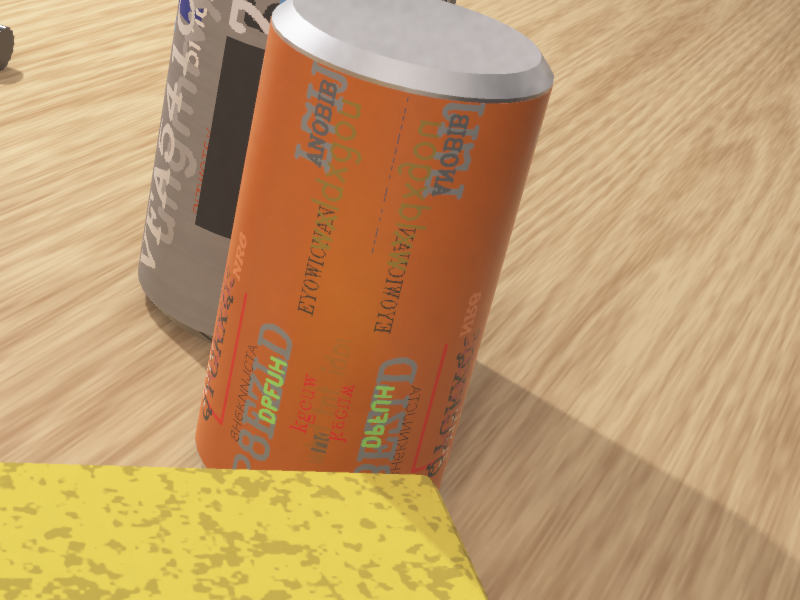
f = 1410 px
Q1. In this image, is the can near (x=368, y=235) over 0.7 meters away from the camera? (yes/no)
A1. No.

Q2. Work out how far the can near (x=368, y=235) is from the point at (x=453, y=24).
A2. 0.058 meters.

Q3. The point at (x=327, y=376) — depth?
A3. 0.325 meters.

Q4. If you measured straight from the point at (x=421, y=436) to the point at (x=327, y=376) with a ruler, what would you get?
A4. 0.031 meters.

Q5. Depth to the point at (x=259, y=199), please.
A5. 0.321 meters.

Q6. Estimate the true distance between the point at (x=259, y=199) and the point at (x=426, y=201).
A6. 0.041 meters.

